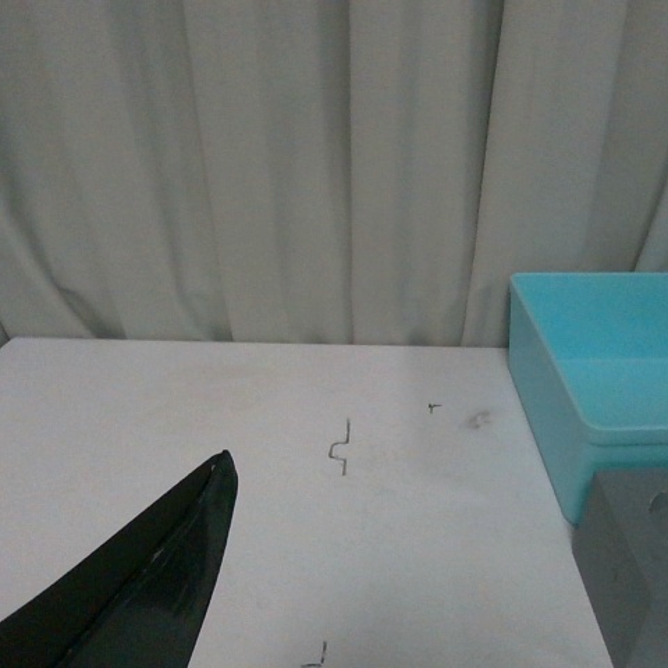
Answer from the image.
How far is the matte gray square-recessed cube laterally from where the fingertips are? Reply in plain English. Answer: The lateral shift required before the jaws line up with the matte gray square-recessed cube is 116 mm right.
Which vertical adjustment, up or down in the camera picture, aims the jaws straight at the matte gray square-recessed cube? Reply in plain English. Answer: To point straight at the matte gray square-recessed cube, the robot's hand shifts in its camera picture down.
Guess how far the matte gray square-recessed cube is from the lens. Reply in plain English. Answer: The range from the camera to the matte gray square-recessed cube is 283 mm.
